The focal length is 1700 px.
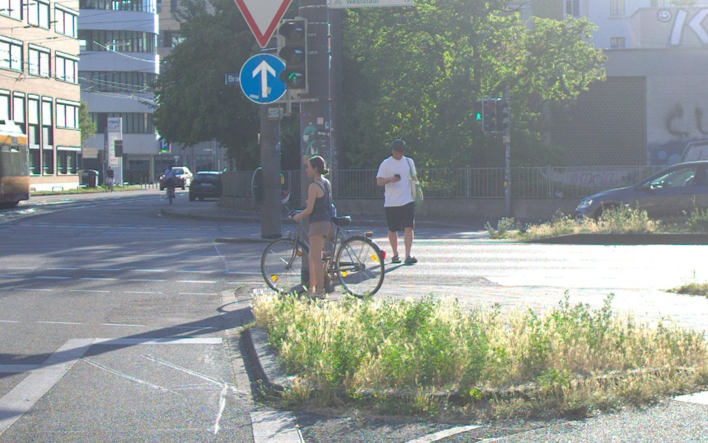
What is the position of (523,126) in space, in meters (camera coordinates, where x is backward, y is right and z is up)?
(-46.46, 4.61, 2.57)

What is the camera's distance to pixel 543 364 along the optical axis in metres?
11.4

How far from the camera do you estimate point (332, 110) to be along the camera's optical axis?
5344cm

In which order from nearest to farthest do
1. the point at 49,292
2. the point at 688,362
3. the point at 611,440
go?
the point at 611,440, the point at 688,362, the point at 49,292

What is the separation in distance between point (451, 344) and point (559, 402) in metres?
0.99

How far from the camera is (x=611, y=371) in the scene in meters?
11.2

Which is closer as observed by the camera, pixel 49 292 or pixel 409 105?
pixel 49 292

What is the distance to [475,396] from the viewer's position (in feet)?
33.7

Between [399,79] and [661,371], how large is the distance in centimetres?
3667

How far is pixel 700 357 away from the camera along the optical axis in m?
12.2

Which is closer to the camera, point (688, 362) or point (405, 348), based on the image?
point (405, 348)

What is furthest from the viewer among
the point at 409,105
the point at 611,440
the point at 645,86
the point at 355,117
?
the point at 645,86

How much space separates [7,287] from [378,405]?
444 inches

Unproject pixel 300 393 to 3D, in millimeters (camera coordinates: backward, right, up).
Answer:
(-10558, -330, -1056)

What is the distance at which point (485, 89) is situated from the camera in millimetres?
46003

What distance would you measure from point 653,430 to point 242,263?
15577 millimetres

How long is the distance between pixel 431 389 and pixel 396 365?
72cm

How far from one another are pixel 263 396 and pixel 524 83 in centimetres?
3702

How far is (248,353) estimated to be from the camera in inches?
533

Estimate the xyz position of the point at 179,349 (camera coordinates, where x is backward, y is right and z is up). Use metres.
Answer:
(-13.85, -1.41, -1.03)

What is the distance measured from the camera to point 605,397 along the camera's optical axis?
1055cm

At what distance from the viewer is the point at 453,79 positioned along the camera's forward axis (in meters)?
47.4

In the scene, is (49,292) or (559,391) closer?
(559,391)
